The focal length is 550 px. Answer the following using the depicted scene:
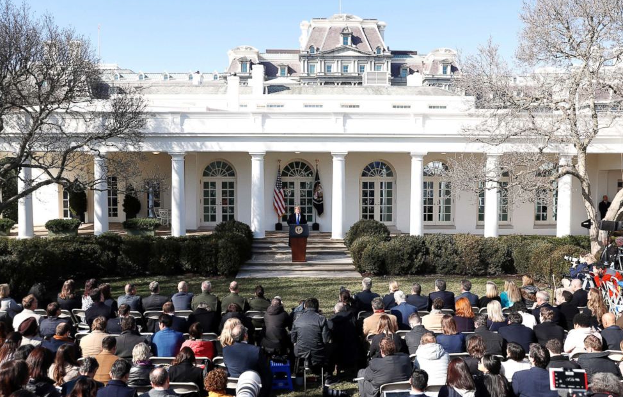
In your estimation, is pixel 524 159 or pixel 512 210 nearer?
pixel 524 159

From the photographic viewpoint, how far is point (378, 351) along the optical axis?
24.8 feet

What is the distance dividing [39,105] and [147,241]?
18.5 feet

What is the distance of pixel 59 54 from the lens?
15.7 metres

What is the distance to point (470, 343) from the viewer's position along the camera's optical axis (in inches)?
263

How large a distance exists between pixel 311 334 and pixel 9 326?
418 cm

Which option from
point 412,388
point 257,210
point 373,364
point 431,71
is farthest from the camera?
point 431,71

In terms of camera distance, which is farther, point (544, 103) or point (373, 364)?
point (544, 103)

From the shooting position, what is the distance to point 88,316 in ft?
29.9

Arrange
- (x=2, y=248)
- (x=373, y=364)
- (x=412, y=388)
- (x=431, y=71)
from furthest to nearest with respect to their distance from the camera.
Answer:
(x=431, y=71), (x=2, y=248), (x=373, y=364), (x=412, y=388)

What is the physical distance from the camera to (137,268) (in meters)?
18.4

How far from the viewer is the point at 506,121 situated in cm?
1895

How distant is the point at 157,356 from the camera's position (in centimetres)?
756

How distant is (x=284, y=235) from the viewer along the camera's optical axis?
23.7 metres

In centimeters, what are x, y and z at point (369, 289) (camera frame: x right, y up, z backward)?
(112, -176, -1064)

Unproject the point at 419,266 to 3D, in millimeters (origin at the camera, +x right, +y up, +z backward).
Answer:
(3696, -2333, -18795)

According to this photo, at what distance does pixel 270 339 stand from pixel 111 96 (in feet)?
68.1

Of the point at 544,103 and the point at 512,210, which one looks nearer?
the point at 544,103

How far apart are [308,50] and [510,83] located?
62.0 metres

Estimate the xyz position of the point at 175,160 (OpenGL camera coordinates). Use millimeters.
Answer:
(-5607, 1557, -22759)

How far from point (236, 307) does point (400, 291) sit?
295cm

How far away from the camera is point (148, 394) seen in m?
5.56

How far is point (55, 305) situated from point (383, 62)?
243 ft
